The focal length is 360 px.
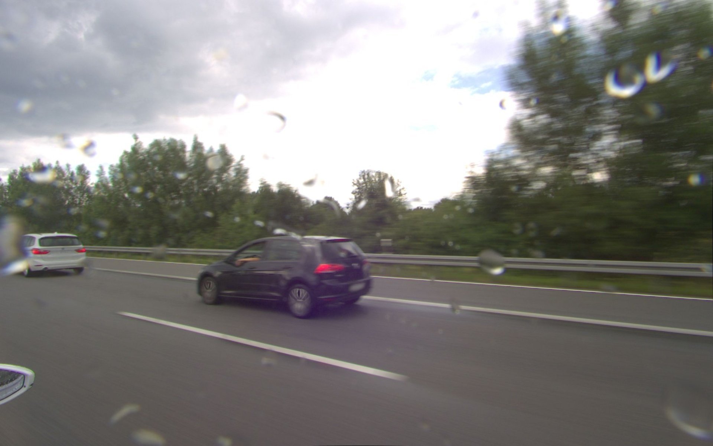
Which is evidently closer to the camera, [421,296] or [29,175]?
[421,296]

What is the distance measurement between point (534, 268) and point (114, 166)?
37.8 metres

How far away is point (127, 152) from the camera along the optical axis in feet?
109

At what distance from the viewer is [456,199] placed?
66.6 ft

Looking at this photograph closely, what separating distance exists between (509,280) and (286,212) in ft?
43.5

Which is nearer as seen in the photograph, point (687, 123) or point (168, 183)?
point (687, 123)

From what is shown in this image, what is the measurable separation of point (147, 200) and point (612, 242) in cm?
2877

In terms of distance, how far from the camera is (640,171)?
403 inches

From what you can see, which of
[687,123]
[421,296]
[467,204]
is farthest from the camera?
[467,204]

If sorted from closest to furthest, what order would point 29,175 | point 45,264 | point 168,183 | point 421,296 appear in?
point 421,296
point 45,264
point 168,183
point 29,175

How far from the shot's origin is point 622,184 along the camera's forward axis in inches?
428

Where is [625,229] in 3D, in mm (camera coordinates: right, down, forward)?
(7859, 0, 10652)

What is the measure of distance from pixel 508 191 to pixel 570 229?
2.93m

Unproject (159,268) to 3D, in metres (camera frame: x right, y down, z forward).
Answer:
(-8.88, 1.66, 16.40)

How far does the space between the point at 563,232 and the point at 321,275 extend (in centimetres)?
917

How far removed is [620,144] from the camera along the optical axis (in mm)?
10033

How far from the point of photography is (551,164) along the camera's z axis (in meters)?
12.1

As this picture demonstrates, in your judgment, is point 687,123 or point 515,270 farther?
point 515,270

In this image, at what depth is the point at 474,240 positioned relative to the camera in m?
14.0

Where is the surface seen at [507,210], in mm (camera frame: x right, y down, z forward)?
(6667, -836, 16095)

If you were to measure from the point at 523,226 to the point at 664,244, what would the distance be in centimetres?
515

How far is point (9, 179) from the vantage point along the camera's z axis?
48.1m

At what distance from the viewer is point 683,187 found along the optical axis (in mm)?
10045
